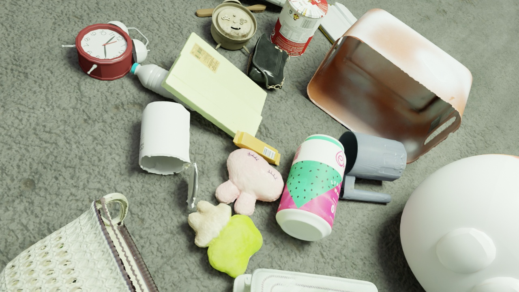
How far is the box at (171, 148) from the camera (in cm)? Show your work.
Edge pixels: (188, 111), (188, 208)
Real span ≈ 15.0 cm
Apparent span = 208 − 111 = 97 px
Focal length ≈ 370 px
Depth = focal length × real span ÷ apparent span = 370 × 15.0 ÷ 97 = 57.2 cm
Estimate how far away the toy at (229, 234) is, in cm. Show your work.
Edge pixels: (189, 214), (251, 256)
Real span ≈ 11.2 cm
Apparent span = √((251 − 189)² + (256 − 214)²) = 75 px
Depth = focal length × real span ÷ apparent span = 370 × 11.2 ÷ 75 = 55.3 cm
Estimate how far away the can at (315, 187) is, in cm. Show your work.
Edge pixels: (325, 134), (299, 239)
Real span ≈ 17.9 cm
Apparent span = √((325 − 299)² + (239 − 134)²) = 108 px
Depth = focal length × real span ÷ apparent span = 370 × 17.9 ÷ 108 = 61.3 cm
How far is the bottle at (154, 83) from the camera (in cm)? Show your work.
Edge pixels: (132, 65), (192, 110)
Real span ≈ 13.2 cm
Apparent span = √((192 − 132)² + (110 − 65)²) = 75 px
Depth = focal length × real span ÷ apparent span = 370 × 13.2 ÷ 75 = 65.1 cm
